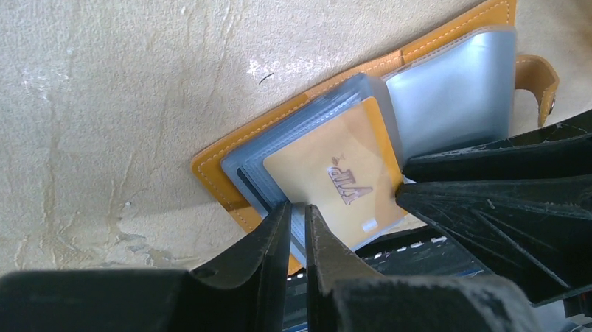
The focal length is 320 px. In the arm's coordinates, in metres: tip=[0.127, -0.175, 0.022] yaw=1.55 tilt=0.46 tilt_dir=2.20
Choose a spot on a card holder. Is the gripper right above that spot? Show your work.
Card holder: at (495, 12)
Where the gripper would land: (286, 188)
Error right in the image ≈ 0.098 m
Error up in the image ≈ 0.081 m
Image right, in the arm's axes = (cos(yaw), sin(yaw)) = (cos(1.55), sin(1.55)) = (0.021, 1.000)
Image up, in the arm's axes = (-sin(yaw), cos(yaw)) = (-1.000, 0.021)
Move = error right × image right + error up × image up = 0.098 × (0.021, 1.000) + 0.081 × (-1.000, 0.021) = (-0.079, 0.100) m
New position = tip + move = (0.127, -0.175) + (-0.079, 0.100) = (0.048, -0.075) m
Distance to move = √((-0.079)² + 0.100²) = 0.127 m
Lined up (within 0.02 m)? 0.127 ≥ 0.02, so no
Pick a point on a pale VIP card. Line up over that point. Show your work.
Pale VIP card: at (334, 171)
Where the gripper would land: (286, 188)
Error right in the image ≈ 0.018 m
Error up in the image ≈ 0.017 m
Image right, in the arm's axes = (cos(yaw), sin(yaw)) = (cos(1.55), sin(1.55)) = (0.021, 1.000)
Image up, in the arm's axes = (-sin(yaw), cos(yaw)) = (-1.000, 0.021)
Move = error right × image right + error up × image up = 0.018 × (0.021, 1.000) + 0.017 × (-1.000, 0.021) = (-0.017, 0.018) m
New position = tip + move = (0.127, -0.175) + (-0.017, 0.018) = (0.110, -0.157) m
Distance to move = √((-0.017)² + 0.018²) = 0.025 m
Lined up before moving (within 0.02 m)? 0.025 ≥ 0.02, so no
